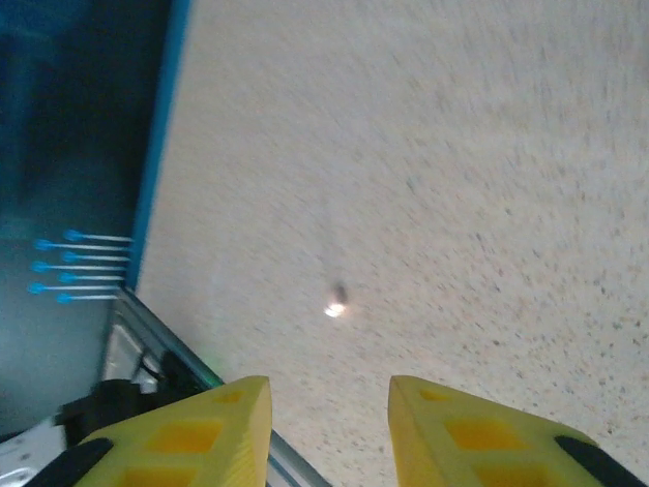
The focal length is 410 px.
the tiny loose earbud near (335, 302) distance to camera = 37.5 cm.
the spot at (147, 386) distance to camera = 59.1 cm.
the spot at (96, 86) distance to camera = 61.9 cm.
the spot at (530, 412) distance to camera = 25.9 cm.
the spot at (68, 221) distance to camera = 64.6 cm.
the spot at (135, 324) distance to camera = 66.9 cm.
